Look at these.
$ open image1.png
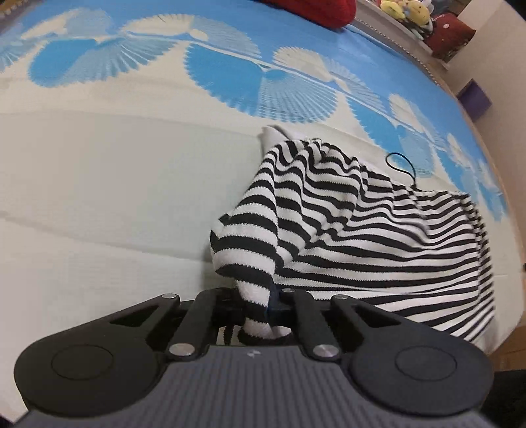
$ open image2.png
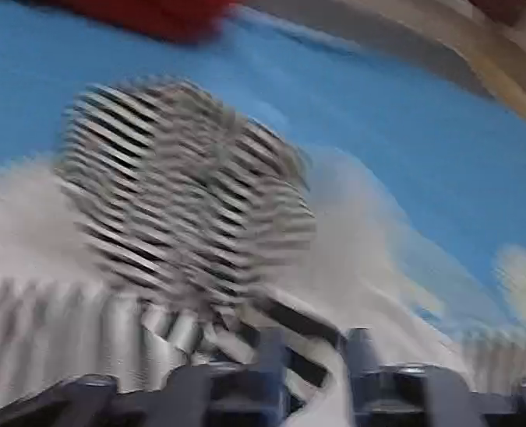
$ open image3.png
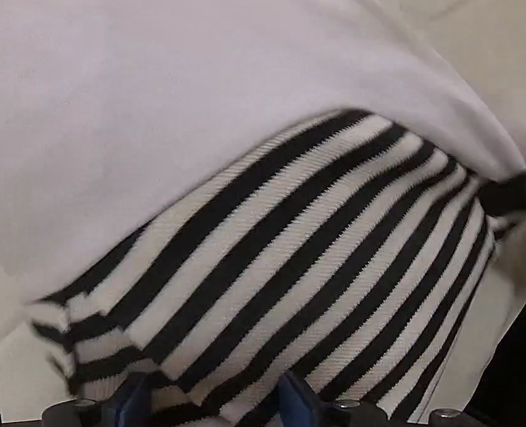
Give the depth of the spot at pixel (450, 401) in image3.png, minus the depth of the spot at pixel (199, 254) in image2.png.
-302 mm
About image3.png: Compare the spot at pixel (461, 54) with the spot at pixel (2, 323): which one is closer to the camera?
the spot at pixel (2, 323)
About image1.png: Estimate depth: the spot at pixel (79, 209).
164 mm
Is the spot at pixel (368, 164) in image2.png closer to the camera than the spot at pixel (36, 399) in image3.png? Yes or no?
no
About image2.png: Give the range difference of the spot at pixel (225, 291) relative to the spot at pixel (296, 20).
-572 mm
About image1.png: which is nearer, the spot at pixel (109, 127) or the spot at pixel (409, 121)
the spot at pixel (109, 127)
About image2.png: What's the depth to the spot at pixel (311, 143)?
751 mm
